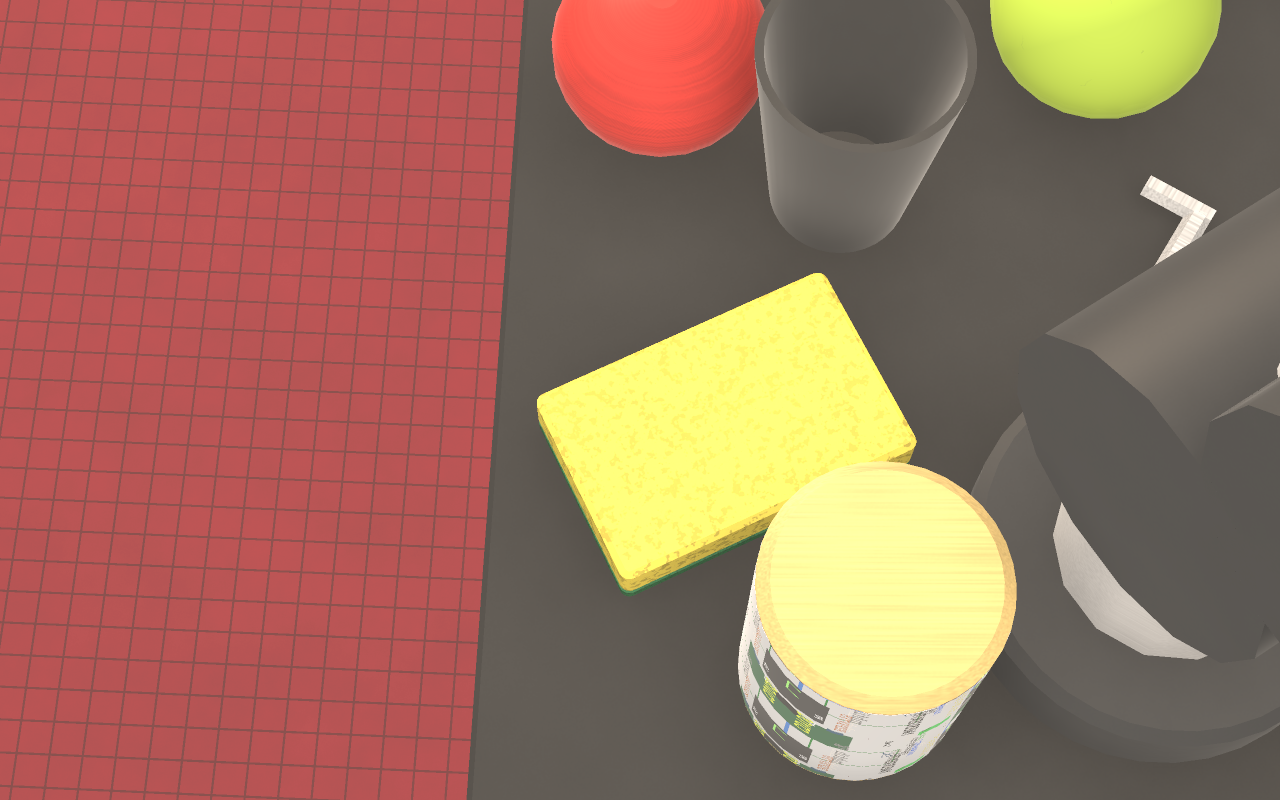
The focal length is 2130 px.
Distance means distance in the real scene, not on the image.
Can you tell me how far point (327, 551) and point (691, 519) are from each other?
712 millimetres

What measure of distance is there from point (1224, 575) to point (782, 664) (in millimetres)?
133

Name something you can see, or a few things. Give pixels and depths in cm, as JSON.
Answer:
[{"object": "sponge", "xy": [719, 430], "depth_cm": 70.3}, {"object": "can", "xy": [872, 618], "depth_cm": 59.3}]

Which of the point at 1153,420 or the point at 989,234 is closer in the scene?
the point at 1153,420

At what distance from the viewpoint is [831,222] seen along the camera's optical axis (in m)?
0.723

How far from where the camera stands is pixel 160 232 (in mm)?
1446

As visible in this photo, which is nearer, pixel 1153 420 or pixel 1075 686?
pixel 1153 420

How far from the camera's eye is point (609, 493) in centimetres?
69.6

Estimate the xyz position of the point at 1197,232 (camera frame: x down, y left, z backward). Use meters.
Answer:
(-0.059, -0.196, -0.748)

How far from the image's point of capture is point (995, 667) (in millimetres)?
690

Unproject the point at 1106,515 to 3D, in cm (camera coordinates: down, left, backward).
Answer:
(3.1, -12.4, -56.4)

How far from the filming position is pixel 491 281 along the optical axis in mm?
1434

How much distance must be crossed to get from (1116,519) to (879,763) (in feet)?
0.451

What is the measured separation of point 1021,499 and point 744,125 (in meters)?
0.178

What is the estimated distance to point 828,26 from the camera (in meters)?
0.707

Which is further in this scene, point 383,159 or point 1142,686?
point 383,159

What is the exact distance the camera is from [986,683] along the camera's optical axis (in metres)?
0.699

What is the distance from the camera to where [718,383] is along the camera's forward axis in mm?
709
